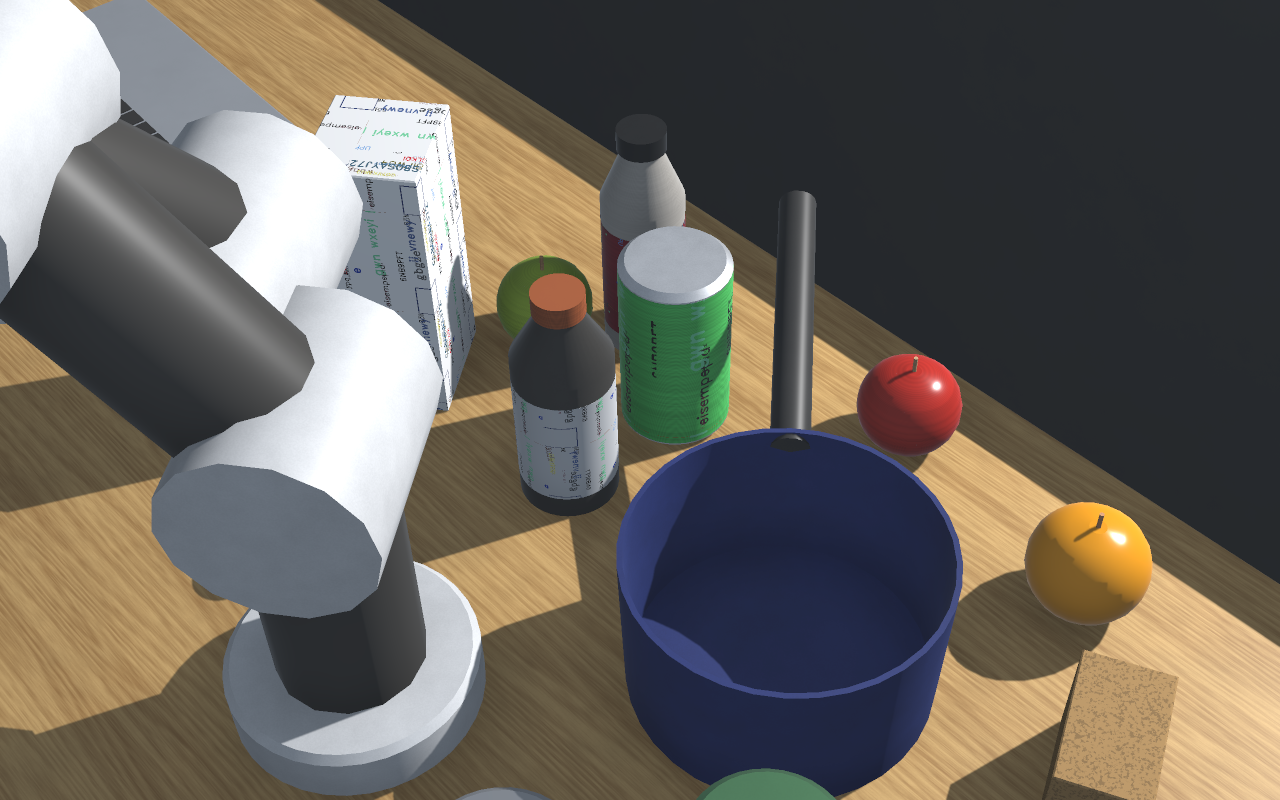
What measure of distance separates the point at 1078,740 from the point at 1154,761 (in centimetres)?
3.5

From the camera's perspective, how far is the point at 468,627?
840 mm

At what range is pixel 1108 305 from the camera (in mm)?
1175

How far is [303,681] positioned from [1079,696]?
375 millimetres

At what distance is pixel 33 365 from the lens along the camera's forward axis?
3.388 feet

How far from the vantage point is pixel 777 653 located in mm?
863

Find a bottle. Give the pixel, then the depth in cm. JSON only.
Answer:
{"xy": [564, 401], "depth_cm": 87.0}

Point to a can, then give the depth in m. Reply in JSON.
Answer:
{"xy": [675, 333], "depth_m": 0.905}

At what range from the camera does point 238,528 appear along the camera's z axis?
2.231ft

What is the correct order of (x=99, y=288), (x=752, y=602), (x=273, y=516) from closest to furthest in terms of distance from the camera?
(x=99, y=288)
(x=273, y=516)
(x=752, y=602)

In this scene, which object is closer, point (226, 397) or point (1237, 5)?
point (226, 397)

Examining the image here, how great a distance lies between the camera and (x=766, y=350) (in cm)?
103.3

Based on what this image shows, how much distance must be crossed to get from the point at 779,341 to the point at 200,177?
1.090 ft

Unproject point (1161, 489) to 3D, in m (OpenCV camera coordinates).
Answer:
(0.397, 0.068, 1.231)

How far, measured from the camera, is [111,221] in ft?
2.060

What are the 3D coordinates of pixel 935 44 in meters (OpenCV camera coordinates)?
(0.215, -0.258, 1.173)

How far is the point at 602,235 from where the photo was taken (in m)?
0.982

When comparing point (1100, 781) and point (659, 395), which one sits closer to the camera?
point (1100, 781)

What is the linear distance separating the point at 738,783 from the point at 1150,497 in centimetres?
66.4
